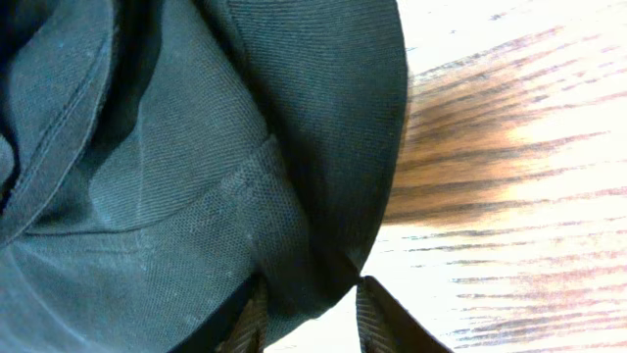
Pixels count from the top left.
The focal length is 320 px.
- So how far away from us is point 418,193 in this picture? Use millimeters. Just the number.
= 108
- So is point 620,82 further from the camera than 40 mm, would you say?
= Yes
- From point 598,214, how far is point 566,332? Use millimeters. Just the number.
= 44
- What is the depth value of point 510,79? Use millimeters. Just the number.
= 93
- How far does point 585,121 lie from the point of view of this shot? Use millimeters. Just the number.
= 92
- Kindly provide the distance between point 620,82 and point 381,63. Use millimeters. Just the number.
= 65
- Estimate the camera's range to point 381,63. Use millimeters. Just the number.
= 97
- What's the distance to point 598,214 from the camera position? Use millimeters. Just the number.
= 97
